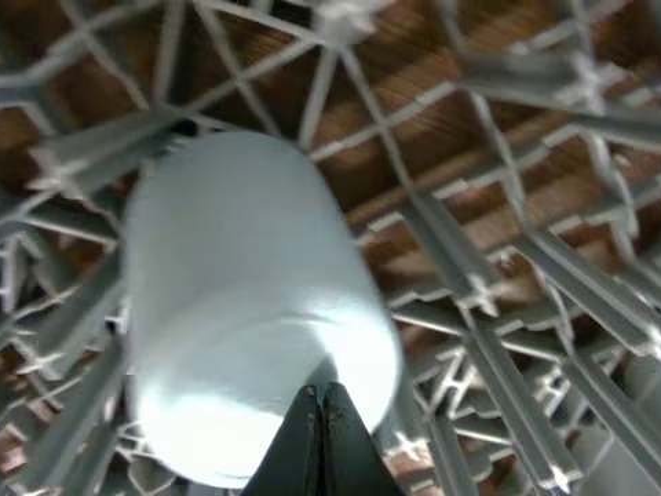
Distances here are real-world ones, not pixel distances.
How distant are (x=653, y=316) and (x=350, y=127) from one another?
0.12 m

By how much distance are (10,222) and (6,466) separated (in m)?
0.15

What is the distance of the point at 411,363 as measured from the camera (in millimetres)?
218

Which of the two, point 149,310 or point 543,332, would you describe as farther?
point 543,332

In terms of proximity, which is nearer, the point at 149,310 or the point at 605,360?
the point at 149,310

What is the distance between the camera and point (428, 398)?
22.5cm

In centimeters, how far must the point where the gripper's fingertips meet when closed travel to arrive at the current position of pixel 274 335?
2.1

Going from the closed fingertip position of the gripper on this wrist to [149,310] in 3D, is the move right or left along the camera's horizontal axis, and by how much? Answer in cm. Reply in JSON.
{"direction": "left", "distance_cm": 3.7}

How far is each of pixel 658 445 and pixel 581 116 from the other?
0.13 m

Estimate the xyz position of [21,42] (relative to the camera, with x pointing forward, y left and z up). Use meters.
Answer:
(0.161, 0.113, 0.076)

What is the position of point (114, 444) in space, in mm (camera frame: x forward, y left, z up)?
(221, 108, -98)

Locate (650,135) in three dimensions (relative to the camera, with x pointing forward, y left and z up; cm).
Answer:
(13.8, -9.9, 3.5)

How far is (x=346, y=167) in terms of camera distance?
0.608ft

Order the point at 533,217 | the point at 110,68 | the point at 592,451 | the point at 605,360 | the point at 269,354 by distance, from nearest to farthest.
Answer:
the point at 269,354 < the point at 110,68 < the point at 533,217 < the point at 605,360 < the point at 592,451

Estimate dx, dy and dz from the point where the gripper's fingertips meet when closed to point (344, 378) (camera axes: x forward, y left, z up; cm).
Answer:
(-0.1, -0.5, 0.7)

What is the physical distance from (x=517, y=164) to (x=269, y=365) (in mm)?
133

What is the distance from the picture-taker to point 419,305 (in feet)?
0.69

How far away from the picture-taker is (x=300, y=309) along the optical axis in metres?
0.09

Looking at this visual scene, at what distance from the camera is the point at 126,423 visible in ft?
0.73

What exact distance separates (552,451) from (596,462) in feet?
0.43

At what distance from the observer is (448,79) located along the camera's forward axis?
0.17 m

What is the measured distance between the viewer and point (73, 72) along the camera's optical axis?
0.542ft

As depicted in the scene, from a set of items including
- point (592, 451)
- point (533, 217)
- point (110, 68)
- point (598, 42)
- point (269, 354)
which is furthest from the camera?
point (592, 451)

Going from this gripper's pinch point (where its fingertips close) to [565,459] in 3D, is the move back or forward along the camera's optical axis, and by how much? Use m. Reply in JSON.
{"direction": "forward", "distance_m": 0.049}

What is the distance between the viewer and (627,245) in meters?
0.20

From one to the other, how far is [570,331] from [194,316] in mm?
183

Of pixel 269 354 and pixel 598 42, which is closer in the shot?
pixel 269 354
